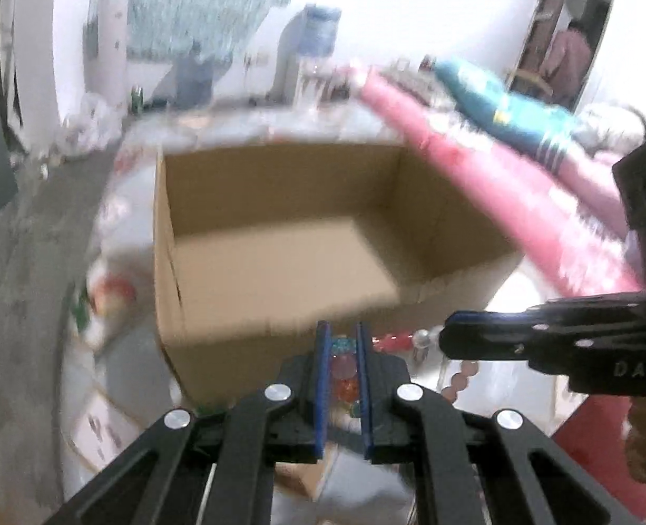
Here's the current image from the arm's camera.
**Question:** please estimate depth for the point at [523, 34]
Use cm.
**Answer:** I'd say 217 cm.

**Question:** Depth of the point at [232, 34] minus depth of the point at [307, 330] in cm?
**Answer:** 150 cm behind.

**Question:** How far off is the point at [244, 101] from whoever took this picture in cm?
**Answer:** 206 cm from the camera.

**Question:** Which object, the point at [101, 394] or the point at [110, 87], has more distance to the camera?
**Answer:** The point at [110, 87].

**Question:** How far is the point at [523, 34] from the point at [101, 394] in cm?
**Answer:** Somewhere around 379 cm.

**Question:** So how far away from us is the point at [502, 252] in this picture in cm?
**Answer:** Somewhere near 30 cm.

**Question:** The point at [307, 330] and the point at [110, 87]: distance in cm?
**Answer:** 216 cm

